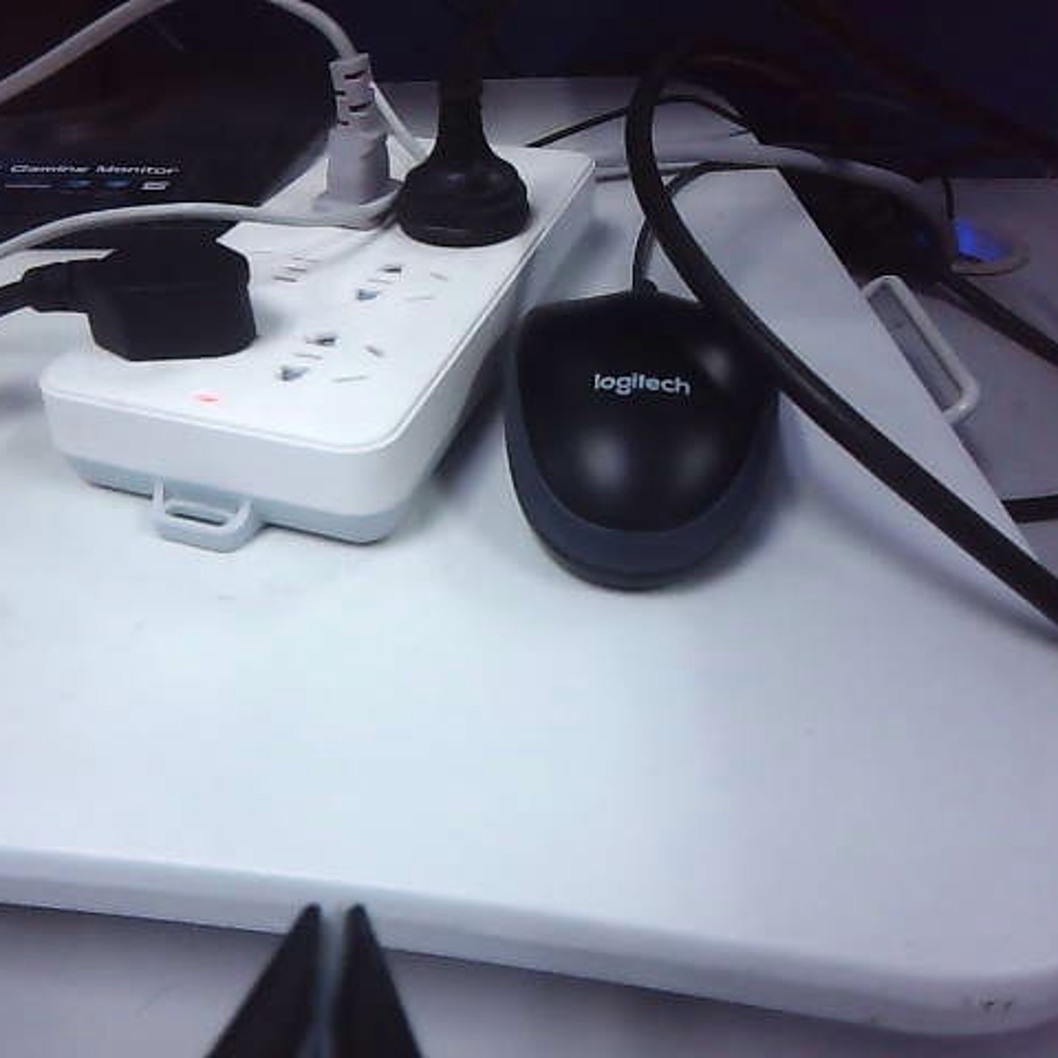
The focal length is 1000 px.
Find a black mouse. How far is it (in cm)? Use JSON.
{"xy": [638, 441], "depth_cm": 19.9}
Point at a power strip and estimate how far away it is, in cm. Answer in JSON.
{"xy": [336, 355], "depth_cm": 23.1}
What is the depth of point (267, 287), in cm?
26.0
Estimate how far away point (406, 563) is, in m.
0.21
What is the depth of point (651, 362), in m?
0.21
